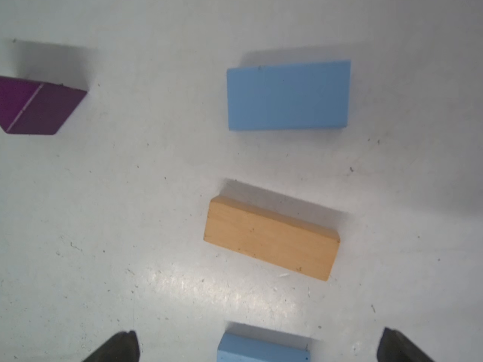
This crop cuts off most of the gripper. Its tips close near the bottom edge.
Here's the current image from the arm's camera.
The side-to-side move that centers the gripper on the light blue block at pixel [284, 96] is 1 cm to the right.
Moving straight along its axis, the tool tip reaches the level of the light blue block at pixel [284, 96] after 7 cm.
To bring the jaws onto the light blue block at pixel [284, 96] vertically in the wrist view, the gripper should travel 8 cm up.
